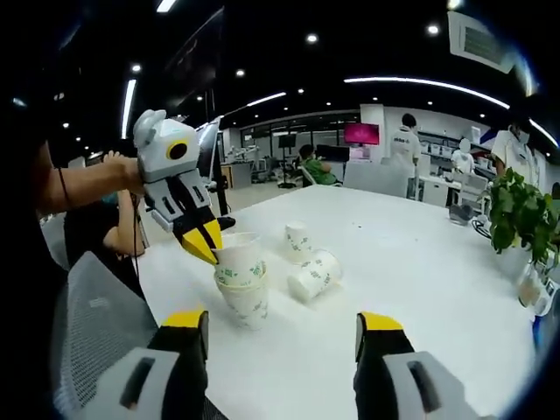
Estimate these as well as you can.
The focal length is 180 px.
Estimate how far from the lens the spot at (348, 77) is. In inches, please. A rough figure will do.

100

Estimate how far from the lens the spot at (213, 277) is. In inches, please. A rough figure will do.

15

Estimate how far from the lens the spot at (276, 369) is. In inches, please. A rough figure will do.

7

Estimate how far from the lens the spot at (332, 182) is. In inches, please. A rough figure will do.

87

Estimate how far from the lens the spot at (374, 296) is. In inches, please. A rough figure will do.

12

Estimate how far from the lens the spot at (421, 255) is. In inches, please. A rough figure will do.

15

